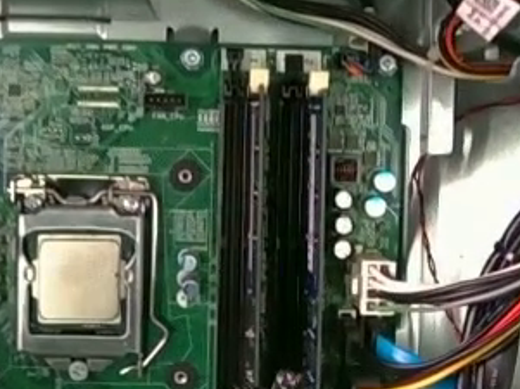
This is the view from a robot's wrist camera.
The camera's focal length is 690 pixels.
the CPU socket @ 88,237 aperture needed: 4.7cm.
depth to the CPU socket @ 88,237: 24.9cm.
